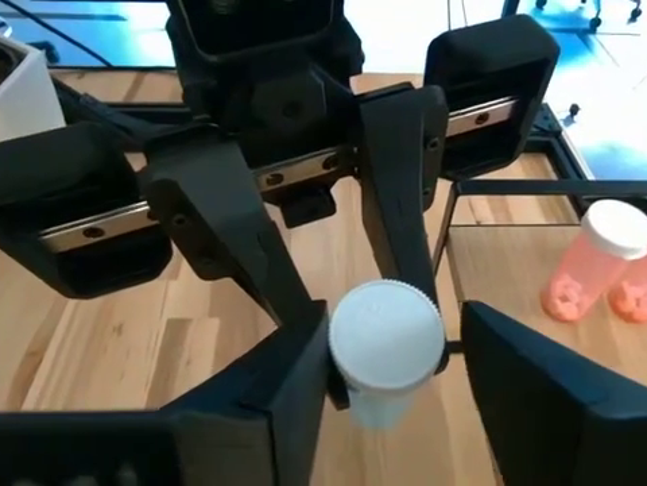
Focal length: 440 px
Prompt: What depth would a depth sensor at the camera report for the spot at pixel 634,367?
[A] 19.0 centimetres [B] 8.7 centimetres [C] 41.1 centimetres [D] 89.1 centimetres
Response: [A] 19.0 centimetres

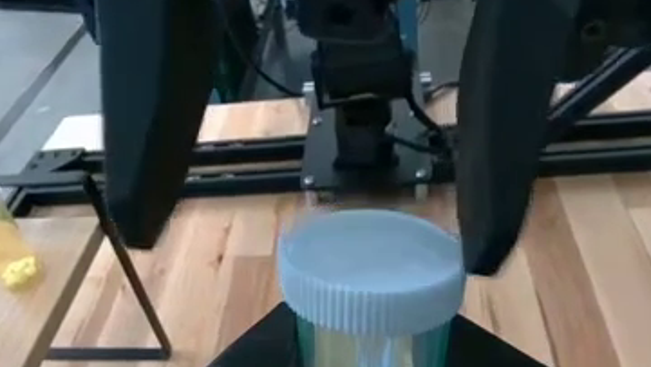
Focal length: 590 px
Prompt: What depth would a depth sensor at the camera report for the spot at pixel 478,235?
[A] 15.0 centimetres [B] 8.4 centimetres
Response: [B] 8.4 centimetres

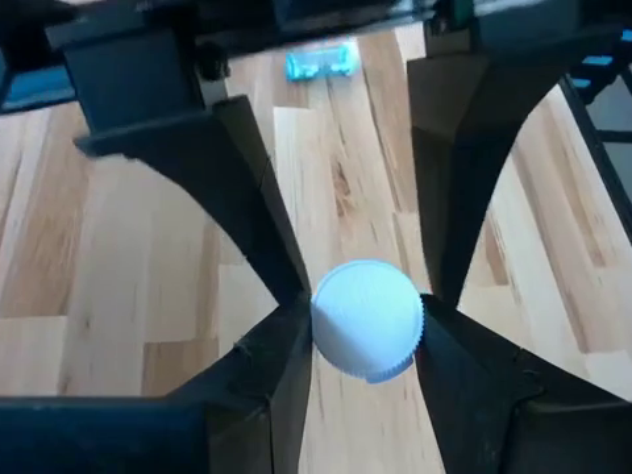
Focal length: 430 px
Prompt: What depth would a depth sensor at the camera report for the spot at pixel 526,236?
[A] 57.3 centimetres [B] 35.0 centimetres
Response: [B] 35.0 centimetres

